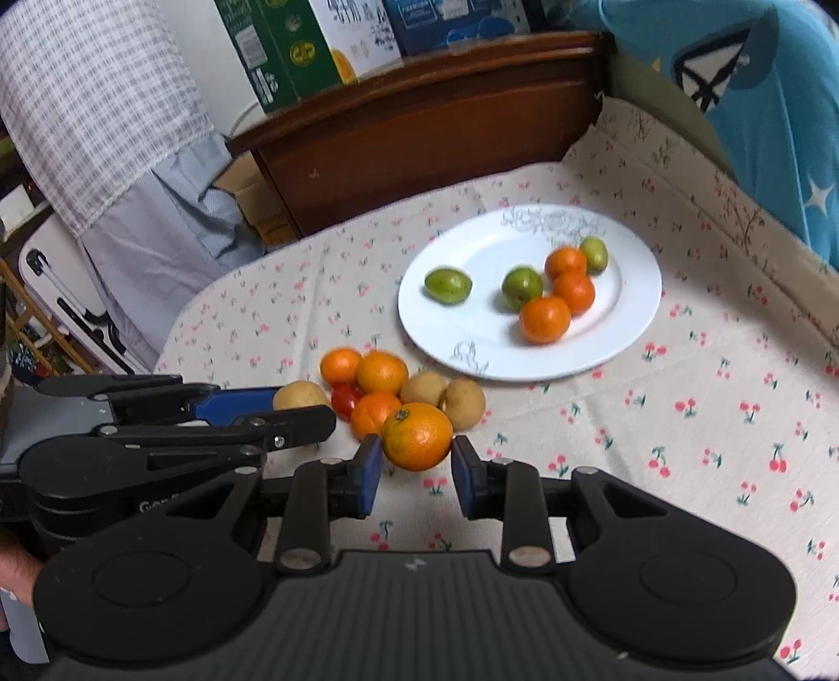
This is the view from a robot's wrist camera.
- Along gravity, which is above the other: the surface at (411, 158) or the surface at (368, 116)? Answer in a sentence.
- Of the surface at (411, 158) and the surface at (368, 116), the surface at (368, 116) is higher.
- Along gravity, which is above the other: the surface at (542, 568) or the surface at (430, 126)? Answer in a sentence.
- The one that's higher is the surface at (542, 568).
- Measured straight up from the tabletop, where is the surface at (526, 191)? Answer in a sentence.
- Measured up from the tabletop, the surface at (526, 191) is at 0 mm.
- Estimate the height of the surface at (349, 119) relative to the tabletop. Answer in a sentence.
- Relative to the tabletop, the height of the surface at (349, 119) is 120 mm.
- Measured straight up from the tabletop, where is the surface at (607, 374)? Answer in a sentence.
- Relative to the tabletop, the height of the surface at (607, 374) is 0 mm.
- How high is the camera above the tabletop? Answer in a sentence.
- The lens's height over the tabletop is 196 mm.
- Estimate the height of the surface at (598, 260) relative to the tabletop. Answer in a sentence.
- The surface at (598, 260) is 16 mm above the tabletop.
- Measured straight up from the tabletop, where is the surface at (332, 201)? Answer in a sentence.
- Measured up from the tabletop, the surface at (332, 201) is at 19 mm.
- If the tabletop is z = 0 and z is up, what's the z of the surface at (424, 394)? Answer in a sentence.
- The surface at (424, 394) is 17 mm above the tabletop.
